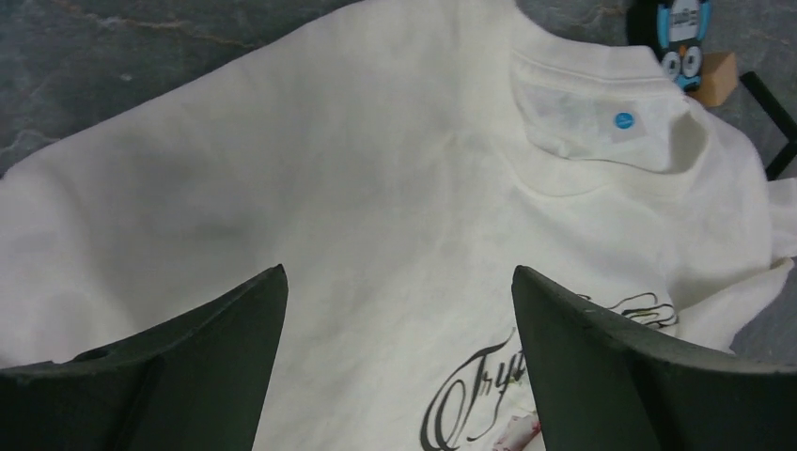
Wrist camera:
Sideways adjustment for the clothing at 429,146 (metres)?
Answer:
right by 0.014 m
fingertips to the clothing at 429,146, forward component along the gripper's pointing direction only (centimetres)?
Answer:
6.5 cm
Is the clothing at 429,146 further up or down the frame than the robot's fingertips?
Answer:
up
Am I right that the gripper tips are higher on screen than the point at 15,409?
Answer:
yes
